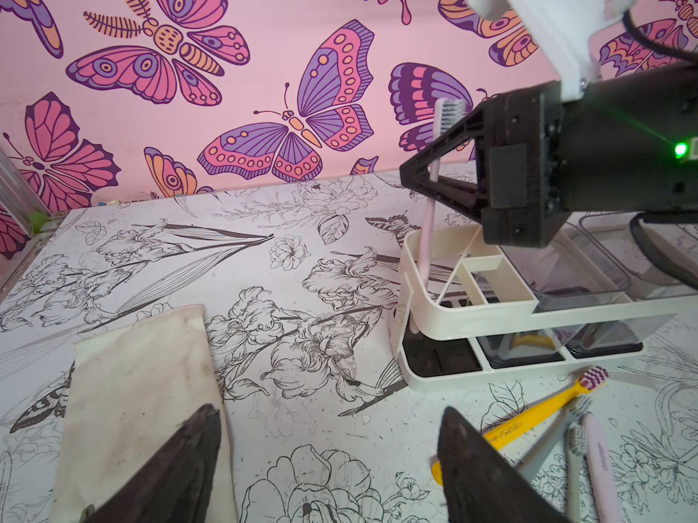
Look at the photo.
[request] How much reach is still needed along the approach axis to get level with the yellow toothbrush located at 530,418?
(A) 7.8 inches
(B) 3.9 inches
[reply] B
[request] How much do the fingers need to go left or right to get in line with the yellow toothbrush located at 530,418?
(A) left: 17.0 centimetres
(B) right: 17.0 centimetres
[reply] B
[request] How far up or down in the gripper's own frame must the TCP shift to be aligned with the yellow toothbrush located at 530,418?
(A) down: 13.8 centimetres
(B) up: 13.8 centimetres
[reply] A
